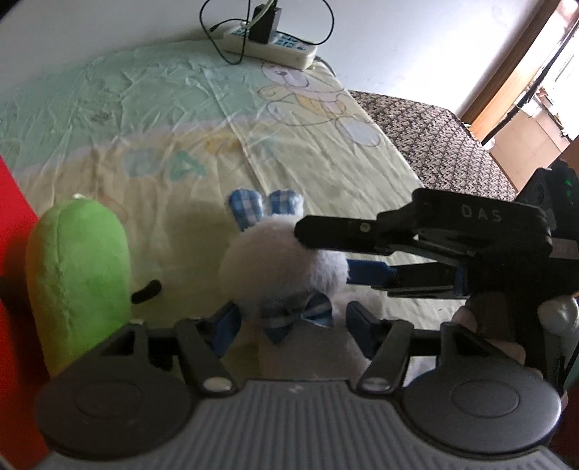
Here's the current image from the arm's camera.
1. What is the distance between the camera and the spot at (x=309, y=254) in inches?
5.1 inches
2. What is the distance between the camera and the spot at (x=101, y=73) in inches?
10.9 inches
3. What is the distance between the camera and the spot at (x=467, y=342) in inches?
3.0 inches
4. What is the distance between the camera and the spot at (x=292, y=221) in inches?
5.5 inches
